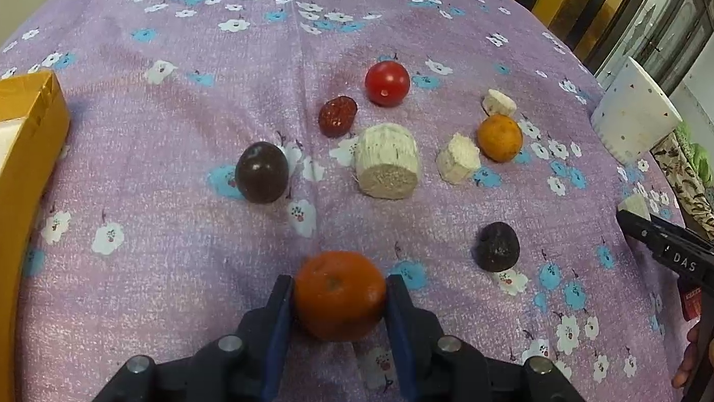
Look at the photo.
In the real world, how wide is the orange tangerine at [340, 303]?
roughly 0.03 metres

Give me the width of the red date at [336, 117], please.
roughly 0.02 metres

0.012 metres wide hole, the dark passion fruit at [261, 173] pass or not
no

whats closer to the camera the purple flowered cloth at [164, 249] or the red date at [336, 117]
the purple flowered cloth

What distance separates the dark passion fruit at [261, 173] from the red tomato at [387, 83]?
roughly 0.10 metres

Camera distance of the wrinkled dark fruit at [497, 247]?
roughly 0.14 metres

